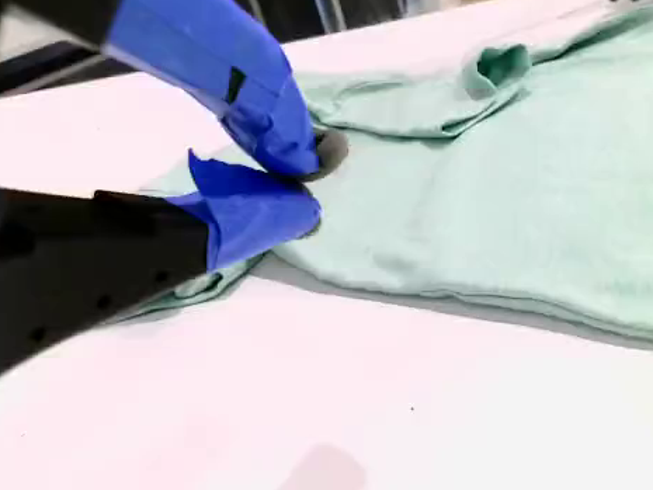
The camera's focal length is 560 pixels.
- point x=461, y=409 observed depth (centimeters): 20
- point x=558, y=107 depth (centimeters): 34
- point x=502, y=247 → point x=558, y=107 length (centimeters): 14
